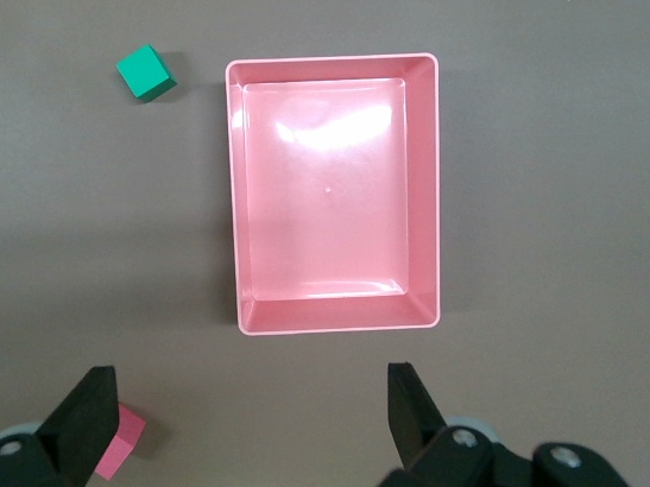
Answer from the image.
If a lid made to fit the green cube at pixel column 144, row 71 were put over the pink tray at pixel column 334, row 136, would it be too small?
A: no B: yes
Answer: B
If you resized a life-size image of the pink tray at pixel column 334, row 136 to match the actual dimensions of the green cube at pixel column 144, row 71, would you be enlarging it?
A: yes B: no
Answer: B
